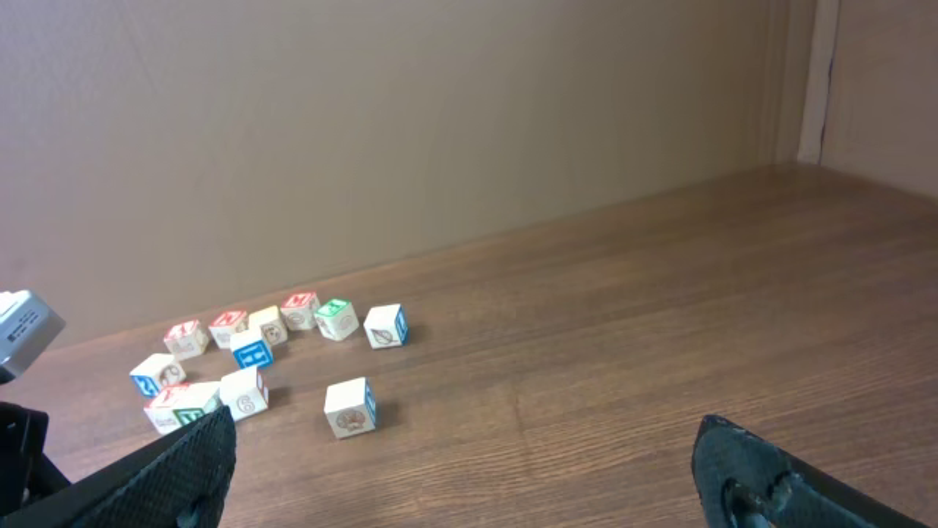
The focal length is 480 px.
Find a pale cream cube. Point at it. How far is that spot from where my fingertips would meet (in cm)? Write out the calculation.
Where the fingertips would meet: pixel (463, 437), depth: about 9.5 cm
Pale cream cube: pixel (245, 396), depth: about 39.7 cm
Forward = object depth - fingertip depth = 39.7 - 9.5 = 30.2 cm
Right of the fingertips: about -18.3 cm
Down from the fingertips: about 7.7 cm
Total distance = sqrt(forward^2 + right^2 + down^2) = sqrt(30.2^2 + (-18.3)^2 + 7.7^2) = 36.1 cm
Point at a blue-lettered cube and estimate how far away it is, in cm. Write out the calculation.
Location: (386, 321)
Edge pixels: (366, 329), (406, 323)
Apparent size = sqrt((406 - 366)^2 + (329 - 323)^2) = 40 px
Physical size: about 3.8 cm
Depth = focal length * physical size / apparent size = 480 * 3.8 / 40 = 45.6 cm
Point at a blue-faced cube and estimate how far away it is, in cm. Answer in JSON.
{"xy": [157, 373], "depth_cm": 45.4}
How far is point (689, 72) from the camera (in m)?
0.59
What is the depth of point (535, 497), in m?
0.28
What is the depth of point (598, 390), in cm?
34.7
